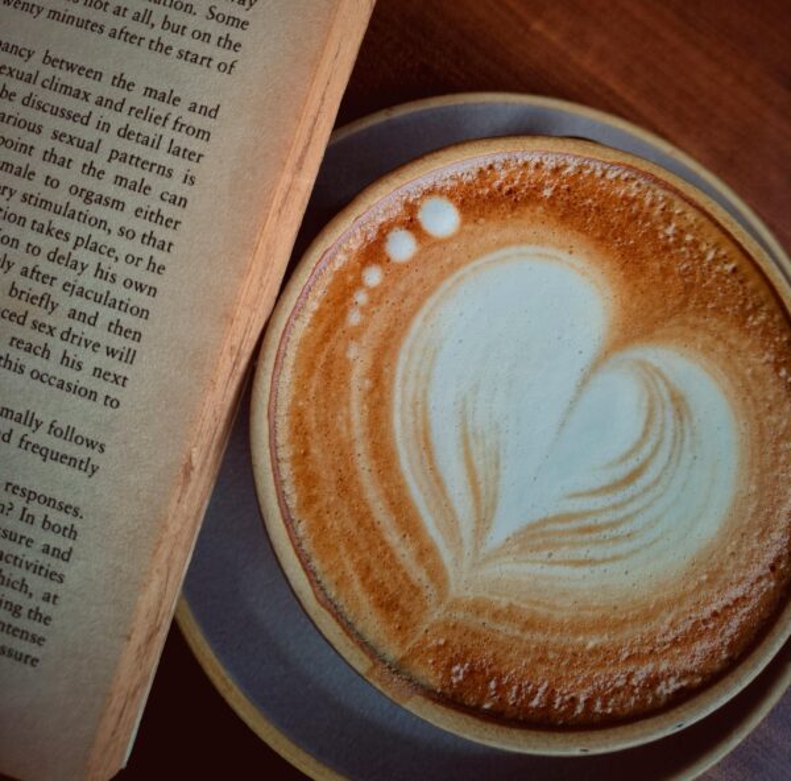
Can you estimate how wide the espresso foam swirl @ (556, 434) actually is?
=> 5.9 cm
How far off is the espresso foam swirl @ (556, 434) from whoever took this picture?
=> 19.6 cm
